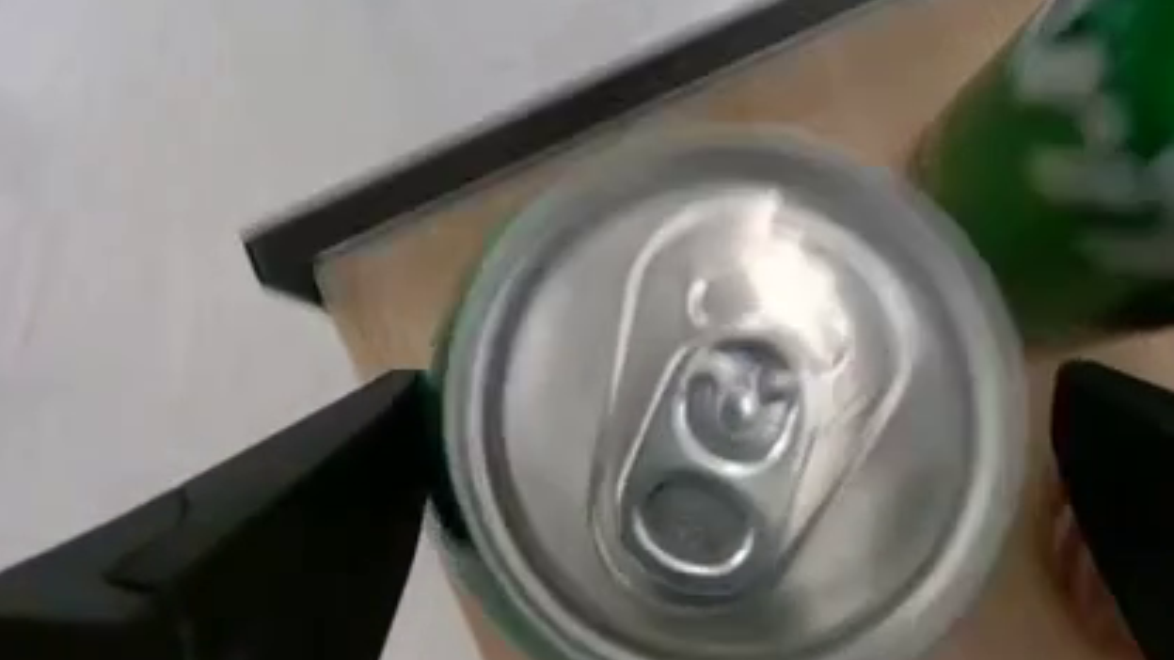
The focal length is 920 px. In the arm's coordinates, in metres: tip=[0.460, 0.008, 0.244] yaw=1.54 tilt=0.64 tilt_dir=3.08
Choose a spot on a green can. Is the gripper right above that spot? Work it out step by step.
Green can: pixel (735, 416)
Going straight down, the gripper lands at: (742, 423)
Gap right in the image ≈ -0.004 m
Gap up in the image ≈ -0.002 m
Image right, in the arm's axes = (cos(yaw), sin(yaw)) = (cos(1.54), sin(1.54)) = (0.031, 1.000)
Image up, in the arm's axes = (-sin(yaw), cos(yaw)) = (-1.000, 0.031)
Move = gap right × image right + gap up × image up = -0.004 × (0.031, 1.000) + (-0.002) × (-1.000, 0.031) = (0.002, -0.004) m
Target = tip + move = (0.460, 0.008) + (0.002, -0.004) = (0.462, 0.004) m
Distance to move = √(0.002² + (-0.004)²) = 0.004 m
Lined up (within 0.02 m)? 0.004 < 0.02, so yes
